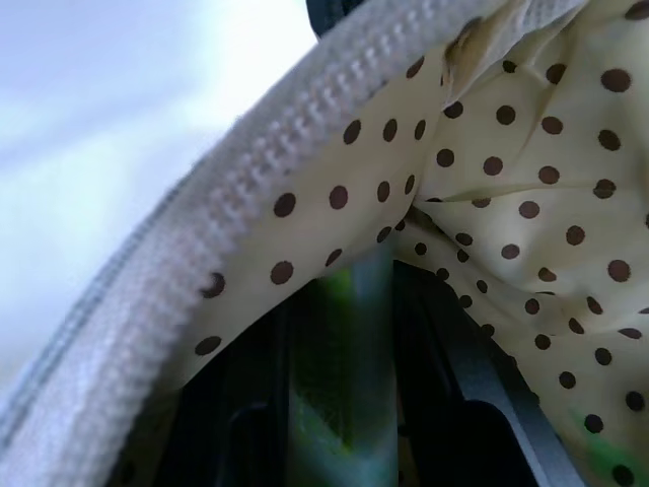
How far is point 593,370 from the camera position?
0.08m

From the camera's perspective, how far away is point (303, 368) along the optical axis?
0.242ft

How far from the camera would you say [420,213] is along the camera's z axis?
0.09 m

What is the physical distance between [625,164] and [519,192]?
0.02 meters

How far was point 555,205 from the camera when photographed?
0.08 meters

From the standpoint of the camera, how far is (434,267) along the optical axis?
9.1 centimetres

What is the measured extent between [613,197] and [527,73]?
0.03 meters

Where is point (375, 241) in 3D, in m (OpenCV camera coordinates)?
(0.010, 0.000, 0.074)

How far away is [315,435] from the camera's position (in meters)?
0.07

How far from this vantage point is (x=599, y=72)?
67 mm

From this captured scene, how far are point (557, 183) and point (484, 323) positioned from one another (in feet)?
0.11

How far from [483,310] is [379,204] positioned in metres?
0.04

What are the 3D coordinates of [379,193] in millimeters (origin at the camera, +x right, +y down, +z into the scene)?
(10, -8, 66)

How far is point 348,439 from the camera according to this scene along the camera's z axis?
0.234ft

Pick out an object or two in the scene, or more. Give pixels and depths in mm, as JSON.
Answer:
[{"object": "green marker", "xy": [340, 304], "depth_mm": 72}]
